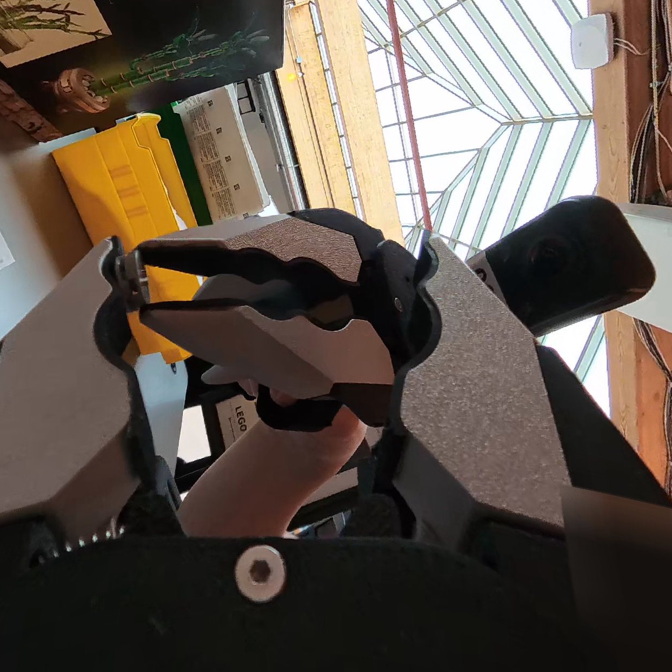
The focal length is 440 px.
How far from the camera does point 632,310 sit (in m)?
2.420

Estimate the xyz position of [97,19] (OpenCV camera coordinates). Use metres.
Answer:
(-0.174, -0.231, 0.264)

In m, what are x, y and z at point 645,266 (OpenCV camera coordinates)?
(0.109, -0.028, 0.174)

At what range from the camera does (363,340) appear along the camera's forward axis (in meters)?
0.168

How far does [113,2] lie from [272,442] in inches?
12.80

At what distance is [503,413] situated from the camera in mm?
81

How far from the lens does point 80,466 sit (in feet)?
0.210

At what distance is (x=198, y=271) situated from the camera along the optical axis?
13.1 centimetres

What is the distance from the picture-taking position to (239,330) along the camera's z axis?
4.84 inches

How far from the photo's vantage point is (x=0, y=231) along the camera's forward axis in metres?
0.280

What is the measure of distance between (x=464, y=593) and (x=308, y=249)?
12.4cm

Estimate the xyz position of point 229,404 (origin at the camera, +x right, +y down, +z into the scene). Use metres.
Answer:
(-0.190, 0.110, 0.752)

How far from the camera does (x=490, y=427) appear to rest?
7.9 centimetres

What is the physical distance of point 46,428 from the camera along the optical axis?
0.068m

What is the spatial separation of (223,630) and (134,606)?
1.0 cm

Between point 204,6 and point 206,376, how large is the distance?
0.305 meters
